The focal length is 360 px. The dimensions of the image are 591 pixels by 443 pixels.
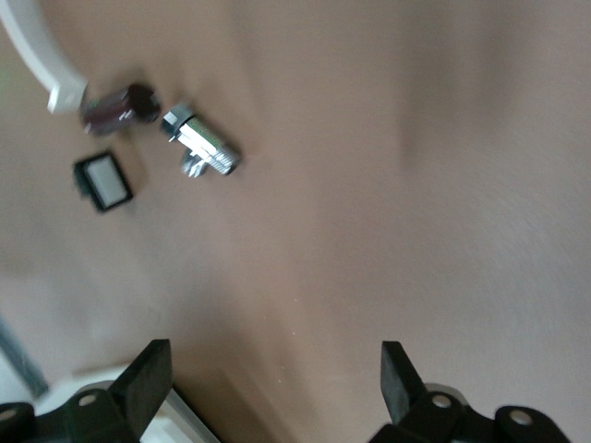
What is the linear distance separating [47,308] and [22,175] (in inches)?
10.71

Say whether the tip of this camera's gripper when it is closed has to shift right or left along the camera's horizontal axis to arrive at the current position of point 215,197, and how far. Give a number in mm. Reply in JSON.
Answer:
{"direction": "left", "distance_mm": 55}

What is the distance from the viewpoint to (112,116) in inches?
9.87

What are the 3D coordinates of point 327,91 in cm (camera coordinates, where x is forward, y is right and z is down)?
(20.3, 1.6, -7.6)

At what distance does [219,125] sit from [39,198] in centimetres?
30.2

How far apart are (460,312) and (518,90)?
138 millimetres

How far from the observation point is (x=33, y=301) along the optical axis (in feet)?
1.934

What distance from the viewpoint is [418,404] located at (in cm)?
10.5

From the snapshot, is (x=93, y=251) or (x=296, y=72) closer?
(x=296, y=72)

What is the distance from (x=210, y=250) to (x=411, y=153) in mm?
196

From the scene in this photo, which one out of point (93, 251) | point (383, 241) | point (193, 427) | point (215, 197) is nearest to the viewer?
point (383, 241)

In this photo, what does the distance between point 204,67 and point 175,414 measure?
0.468 metres

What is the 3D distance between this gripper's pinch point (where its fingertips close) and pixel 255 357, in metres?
0.225

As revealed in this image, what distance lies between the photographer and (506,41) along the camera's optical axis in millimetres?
157

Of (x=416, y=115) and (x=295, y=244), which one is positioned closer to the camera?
(x=416, y=115)

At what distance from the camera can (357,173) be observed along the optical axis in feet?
0.717

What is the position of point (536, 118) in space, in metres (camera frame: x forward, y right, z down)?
(0.165, 0.111, -0.050)

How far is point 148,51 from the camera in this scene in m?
0.245

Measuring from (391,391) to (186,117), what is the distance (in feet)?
0.660

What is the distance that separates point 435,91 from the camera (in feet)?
0.585

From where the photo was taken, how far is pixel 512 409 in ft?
0.327

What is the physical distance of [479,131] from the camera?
0.178 metres

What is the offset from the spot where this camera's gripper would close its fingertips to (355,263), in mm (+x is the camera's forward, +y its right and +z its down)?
(89, 50, -35)

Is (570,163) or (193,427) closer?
(570,163)

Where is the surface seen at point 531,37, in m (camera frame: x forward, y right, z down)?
(0.152, 0.100, -0.081)

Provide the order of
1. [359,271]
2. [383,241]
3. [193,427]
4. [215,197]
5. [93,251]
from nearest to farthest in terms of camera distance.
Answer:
[383,241], [359,271], [215,197], [93,251], [193,427]

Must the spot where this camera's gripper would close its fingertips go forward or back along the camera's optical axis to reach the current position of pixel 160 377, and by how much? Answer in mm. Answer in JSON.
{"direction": "back", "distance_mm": 25}
